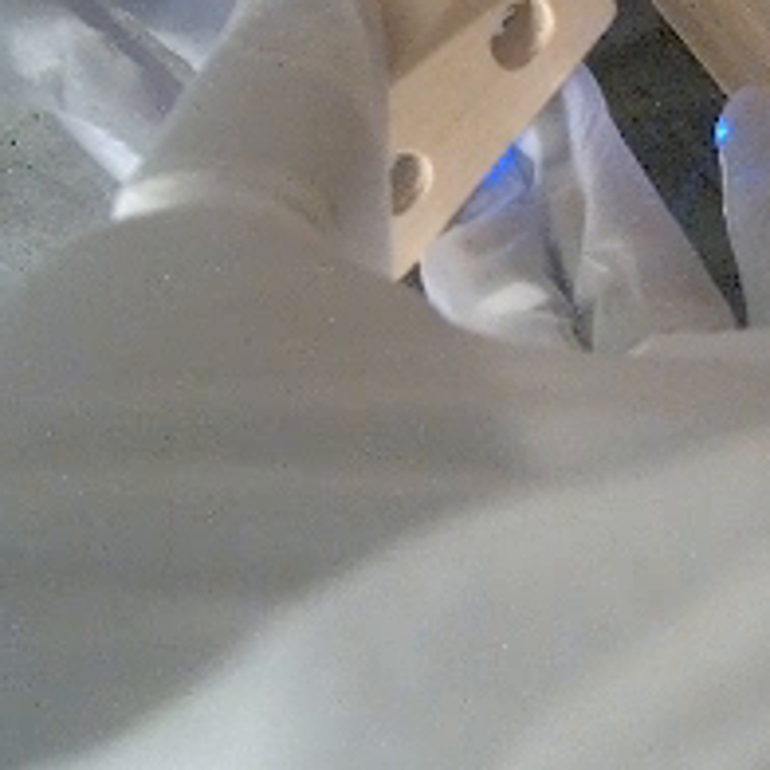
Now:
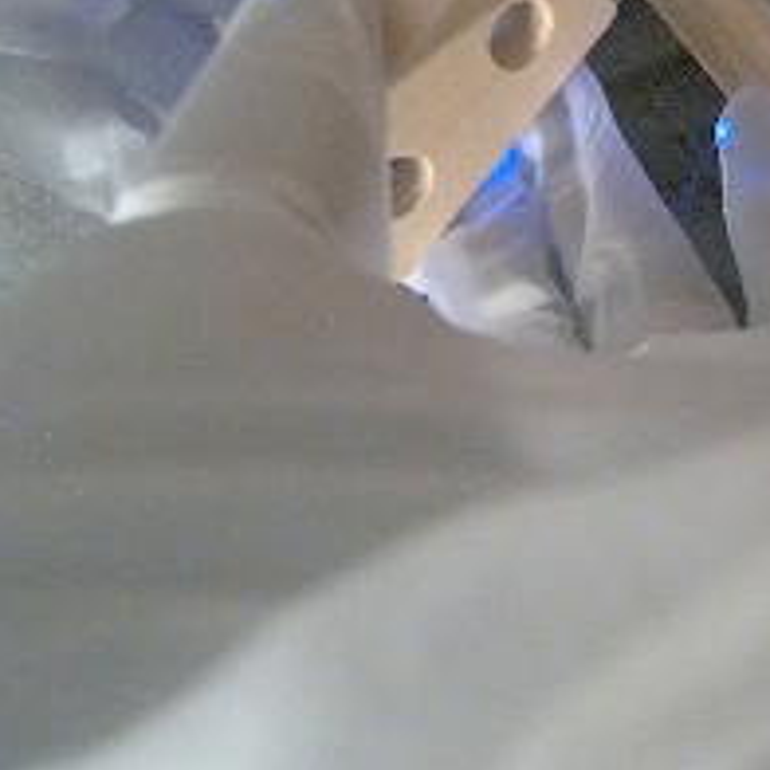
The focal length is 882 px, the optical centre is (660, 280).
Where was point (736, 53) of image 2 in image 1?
[720, 28]
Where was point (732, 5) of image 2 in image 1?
out of view
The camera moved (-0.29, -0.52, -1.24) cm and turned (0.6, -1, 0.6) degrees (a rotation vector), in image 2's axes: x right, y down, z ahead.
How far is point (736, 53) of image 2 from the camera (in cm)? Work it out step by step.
In image 1: (720, 28)
Lens distortion: small, but non-square pixels can throw off triangulation
Depth by eye ≈ 54.3 cm
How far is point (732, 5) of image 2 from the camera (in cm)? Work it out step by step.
In image 1: out of view, so can't triangulate
Depth by eye ≈ 47.1 cm
